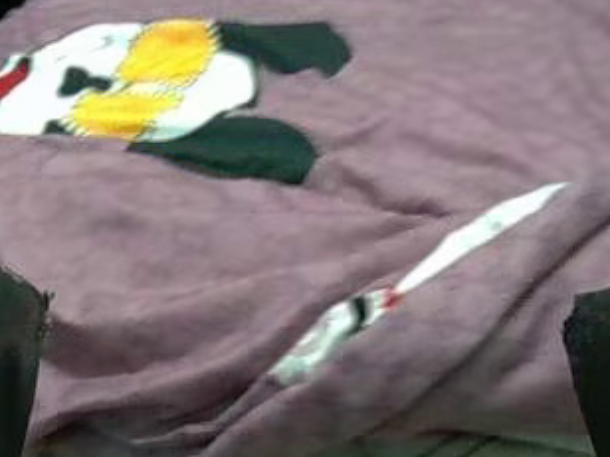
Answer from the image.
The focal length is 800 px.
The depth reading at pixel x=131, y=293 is 32.3cm.
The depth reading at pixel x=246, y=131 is 44.7cm.
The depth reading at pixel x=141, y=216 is 34.6cm.
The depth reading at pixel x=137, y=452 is 30.9cm.
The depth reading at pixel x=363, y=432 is 29.6cm.
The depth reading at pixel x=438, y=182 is 41.1cm.
